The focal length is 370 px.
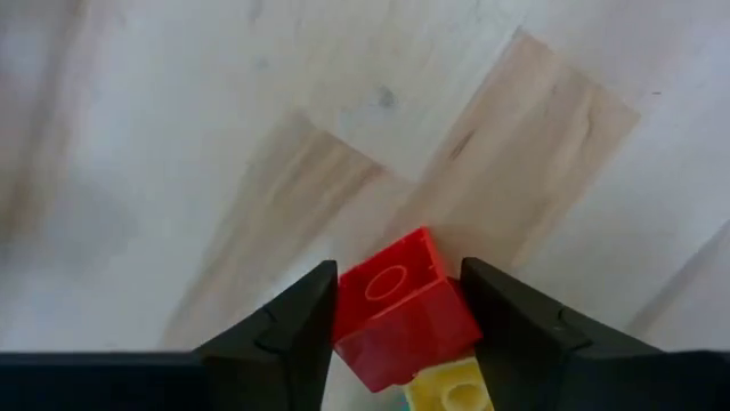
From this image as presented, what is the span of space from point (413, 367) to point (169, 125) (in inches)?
3.55

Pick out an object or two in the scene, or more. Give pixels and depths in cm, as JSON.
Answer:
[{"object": "yellow block", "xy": [454, 388], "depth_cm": 10.0}, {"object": "small red block", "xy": [402, 306], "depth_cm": 8.5}]

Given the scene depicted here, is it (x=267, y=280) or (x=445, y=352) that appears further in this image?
(x=267, y=280)

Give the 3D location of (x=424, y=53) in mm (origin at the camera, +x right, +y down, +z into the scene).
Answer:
(14, -40, 94)

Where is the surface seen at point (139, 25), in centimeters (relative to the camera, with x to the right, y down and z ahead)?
(-5.7, -4.6, 9.2)

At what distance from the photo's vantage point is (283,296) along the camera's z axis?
8.0cm

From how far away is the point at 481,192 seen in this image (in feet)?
0.35

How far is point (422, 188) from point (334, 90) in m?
0.04

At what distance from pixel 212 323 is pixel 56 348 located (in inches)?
2.20

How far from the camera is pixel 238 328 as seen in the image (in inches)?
2.59

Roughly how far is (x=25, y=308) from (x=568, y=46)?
0.18 meters

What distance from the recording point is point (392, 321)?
0.09 m

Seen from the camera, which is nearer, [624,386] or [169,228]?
[624,386]

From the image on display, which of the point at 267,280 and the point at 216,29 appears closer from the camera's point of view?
the point at 216,29

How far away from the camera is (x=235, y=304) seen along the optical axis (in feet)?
0.39

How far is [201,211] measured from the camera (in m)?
0.11

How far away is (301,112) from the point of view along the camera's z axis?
0.10 meters

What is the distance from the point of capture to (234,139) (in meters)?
0.10
